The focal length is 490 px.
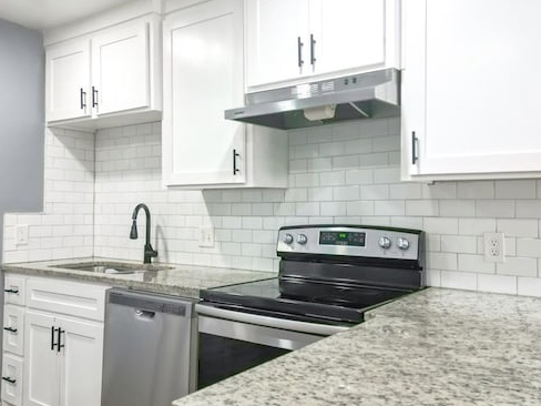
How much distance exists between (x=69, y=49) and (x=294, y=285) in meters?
2.14

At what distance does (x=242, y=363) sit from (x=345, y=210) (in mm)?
879

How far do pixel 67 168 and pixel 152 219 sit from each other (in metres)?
0.76

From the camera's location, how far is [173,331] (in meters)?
2.14

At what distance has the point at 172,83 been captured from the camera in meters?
2.66

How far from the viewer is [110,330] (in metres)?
2.43

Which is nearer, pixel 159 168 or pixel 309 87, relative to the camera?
pixel 309 87

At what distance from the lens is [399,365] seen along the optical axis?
105cm

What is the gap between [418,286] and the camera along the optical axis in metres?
2.06

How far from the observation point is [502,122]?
164cm

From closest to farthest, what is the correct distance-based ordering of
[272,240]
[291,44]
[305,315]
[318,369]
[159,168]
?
[318,369] → [305,315] → [291,44] → [272,240] → [159,168]

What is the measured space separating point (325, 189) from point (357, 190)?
0.18m

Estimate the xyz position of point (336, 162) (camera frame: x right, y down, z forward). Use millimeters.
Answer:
(326, -200, 2415)

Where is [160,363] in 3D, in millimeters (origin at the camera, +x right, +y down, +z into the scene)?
(-474, 689, 2180)

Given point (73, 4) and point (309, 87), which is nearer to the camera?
point (309, 87)

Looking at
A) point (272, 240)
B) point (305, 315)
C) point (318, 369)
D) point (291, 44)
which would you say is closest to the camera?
point (318, 369)

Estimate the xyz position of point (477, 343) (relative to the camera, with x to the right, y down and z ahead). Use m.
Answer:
(0.52, 0.35, 1.24)

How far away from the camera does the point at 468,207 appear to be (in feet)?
6.63

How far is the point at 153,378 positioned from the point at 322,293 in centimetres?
84

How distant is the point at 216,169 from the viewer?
8.17 feet

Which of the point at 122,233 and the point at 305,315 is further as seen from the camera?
the point at 122,233

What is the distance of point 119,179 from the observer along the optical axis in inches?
135

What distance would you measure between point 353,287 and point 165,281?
86 cm
